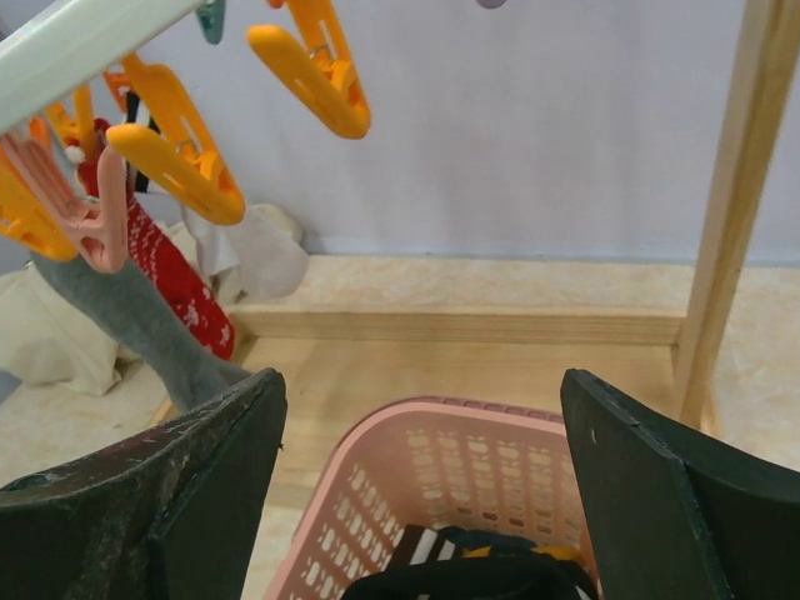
Determine whether the pink basket at x=445, y=461 is within 200 mm of the end-effector fingertips. True or false? false
Where does the grey sock at x=118, y=299 sit, left or right, with respect to the gripper? Left.
What's the approach-axis offset to the grey sock at x=118, y=299 from the fingertips? About 147 mm, forward only.
